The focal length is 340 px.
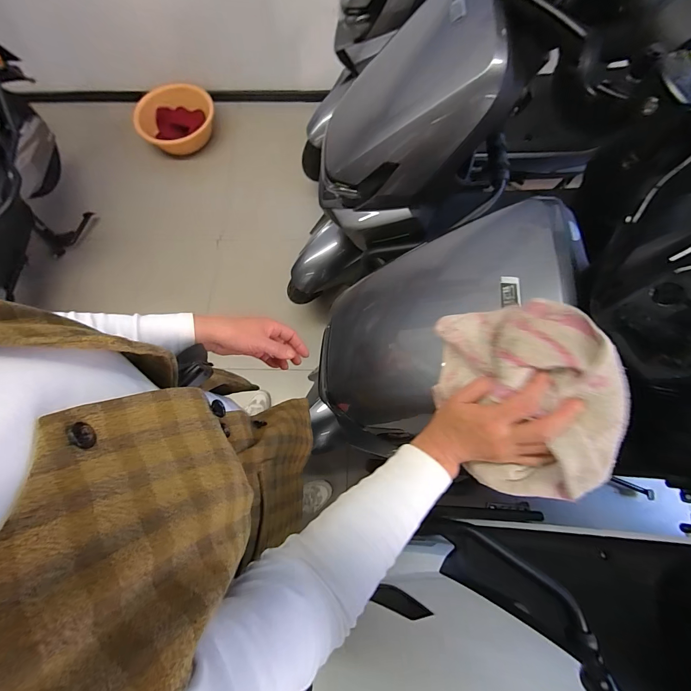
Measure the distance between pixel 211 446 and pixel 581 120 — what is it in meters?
1.515

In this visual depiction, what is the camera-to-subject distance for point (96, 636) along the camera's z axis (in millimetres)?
143

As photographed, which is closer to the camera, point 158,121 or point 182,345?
point 182,345

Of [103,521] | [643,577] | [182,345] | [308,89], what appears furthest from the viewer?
[308,89]

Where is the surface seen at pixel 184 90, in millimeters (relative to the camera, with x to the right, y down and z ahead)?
(-763, -1209, 1612)

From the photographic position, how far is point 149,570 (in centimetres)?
17.1

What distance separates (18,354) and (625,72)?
1.703 ft

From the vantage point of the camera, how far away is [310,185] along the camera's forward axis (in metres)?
1.562

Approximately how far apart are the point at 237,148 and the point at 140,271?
0.734 metres

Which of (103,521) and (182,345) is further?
(182,345)

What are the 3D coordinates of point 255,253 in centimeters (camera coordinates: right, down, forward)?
(-39.5, -40.5, 149.0)

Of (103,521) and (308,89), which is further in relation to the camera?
(308,89)

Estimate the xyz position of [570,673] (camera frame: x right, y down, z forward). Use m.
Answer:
(0.225, 0.328, 0.339)

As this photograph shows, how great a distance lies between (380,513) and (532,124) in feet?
4.775

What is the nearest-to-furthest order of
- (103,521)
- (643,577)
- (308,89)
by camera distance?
(103,521), (643,577), (308,89)

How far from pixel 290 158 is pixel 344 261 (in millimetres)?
881

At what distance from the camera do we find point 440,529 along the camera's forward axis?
59.7cm

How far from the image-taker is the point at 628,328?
1.561 feet

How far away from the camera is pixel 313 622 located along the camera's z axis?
10.58 inches

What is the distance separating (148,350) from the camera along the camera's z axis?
0.837ft

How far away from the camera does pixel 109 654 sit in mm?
140

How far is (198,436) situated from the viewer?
24.6 centimetres

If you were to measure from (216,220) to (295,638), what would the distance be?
5.315 feet
